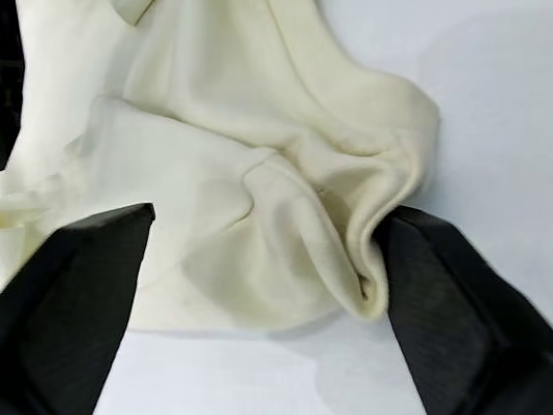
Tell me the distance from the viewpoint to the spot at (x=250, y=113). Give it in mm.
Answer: 112 mm
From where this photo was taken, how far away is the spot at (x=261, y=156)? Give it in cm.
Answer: 10.0 cm
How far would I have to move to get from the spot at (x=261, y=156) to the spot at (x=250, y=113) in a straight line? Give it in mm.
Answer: 22 mm
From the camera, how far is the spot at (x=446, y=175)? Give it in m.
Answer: 0.081 m
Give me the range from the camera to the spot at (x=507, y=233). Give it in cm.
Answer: 7.5 cm
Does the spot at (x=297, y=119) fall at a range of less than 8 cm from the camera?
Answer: No
